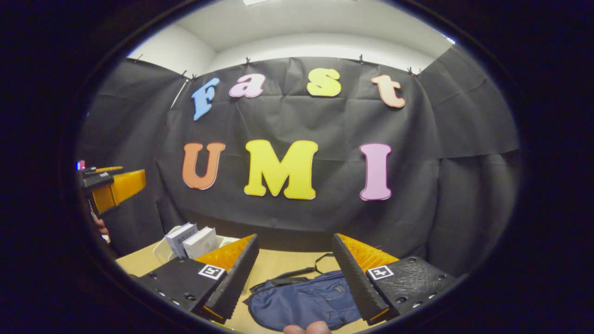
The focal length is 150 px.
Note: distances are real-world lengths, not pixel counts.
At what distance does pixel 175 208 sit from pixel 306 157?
2.845ft

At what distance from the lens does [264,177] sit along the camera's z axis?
2.381ft

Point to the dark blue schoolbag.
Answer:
(301, 301)

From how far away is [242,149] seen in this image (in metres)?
0.738

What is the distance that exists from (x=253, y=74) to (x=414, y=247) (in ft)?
5.168

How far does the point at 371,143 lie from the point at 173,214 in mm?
1227

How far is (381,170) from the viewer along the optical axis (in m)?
0.645

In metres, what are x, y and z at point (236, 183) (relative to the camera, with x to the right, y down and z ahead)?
(-0.297, 0.012, 0.743)

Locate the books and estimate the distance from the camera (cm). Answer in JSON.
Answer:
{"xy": [192, 240], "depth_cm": 35.6}

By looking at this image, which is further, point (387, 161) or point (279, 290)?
point (387, 161)

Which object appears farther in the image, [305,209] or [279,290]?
[305,209]

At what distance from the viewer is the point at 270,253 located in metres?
0.754

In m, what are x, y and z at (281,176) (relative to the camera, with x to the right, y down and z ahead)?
(-0.059, -0.026, 0.712)

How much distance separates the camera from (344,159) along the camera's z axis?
2.214 feet

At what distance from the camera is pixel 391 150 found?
639 millimetres

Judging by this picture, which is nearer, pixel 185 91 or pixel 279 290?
pixel 279 290

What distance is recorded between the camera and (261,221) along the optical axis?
28.70 inches

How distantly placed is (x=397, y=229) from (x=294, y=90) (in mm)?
1024

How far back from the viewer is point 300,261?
0.687 m

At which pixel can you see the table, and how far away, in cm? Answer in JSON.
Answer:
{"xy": [278, 262], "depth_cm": 67.1}
